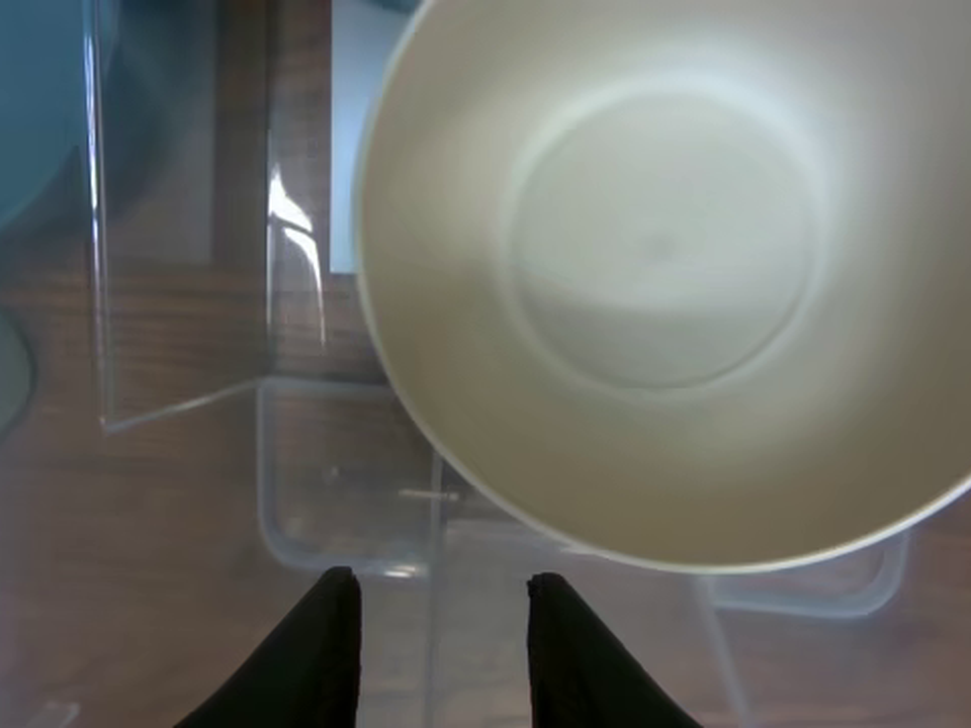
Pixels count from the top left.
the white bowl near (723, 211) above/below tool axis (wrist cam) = up by 2.4 centimeters
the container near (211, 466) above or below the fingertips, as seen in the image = above
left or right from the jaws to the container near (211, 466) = left
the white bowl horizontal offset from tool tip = right by 8.9 centimeters
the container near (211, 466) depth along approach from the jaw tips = 14.6 centimeters
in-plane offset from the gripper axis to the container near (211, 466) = left by 9.4 centimeters and down by 7.9 centimeters
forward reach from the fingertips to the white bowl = 14.2 centimeters
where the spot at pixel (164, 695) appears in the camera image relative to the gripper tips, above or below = below
